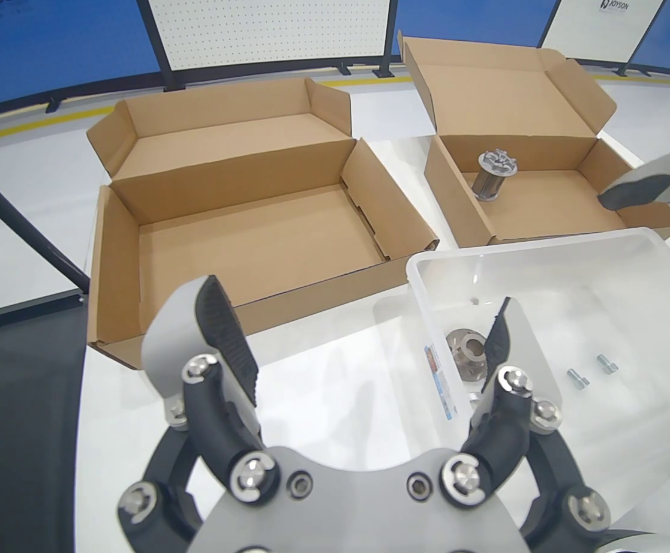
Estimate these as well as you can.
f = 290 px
(1) How much extra depth does the point at (x=306, y=51) have over the point at (x=140, y=490) in inches?
Solution: 67.2 in
(2) Which is at less depth: the point at (x=654, y=342) or the point at (x=258, y=97)?
Solution: the point at (x=654, y=342)
(3) Check: the point at (x=64, y=150) nearer than 30 in to camera?
Solution: no
(4) Which is closer to where the photo was taken from, the point at (x=113, y=125) or the point at (x=519, y=321)?
Solution: the point at (x=519, y=321)
(5) need distance the point at (x=258, y=97) to the point at (x=113, y=125)
(Unit: inches)
Solution: 9.0 in
